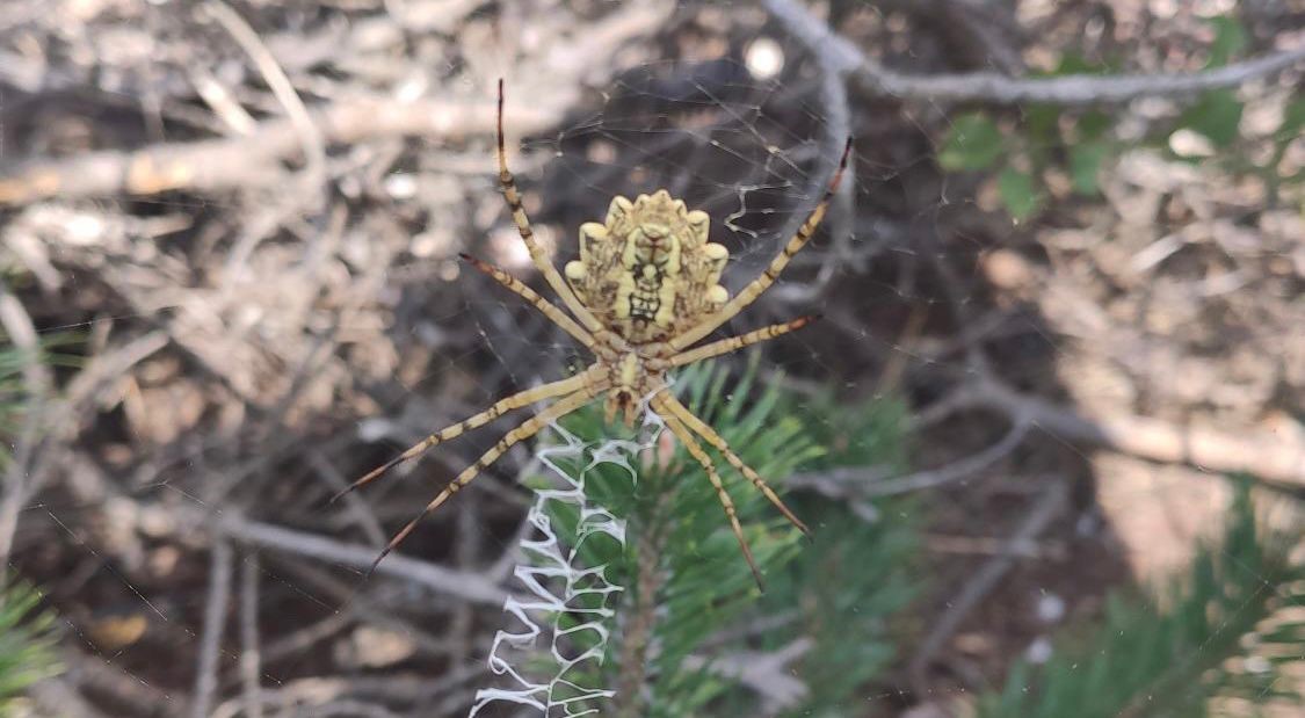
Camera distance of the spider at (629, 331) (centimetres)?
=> Roughly 12.6 cm from the viewpoint.
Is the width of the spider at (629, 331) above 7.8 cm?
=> No.
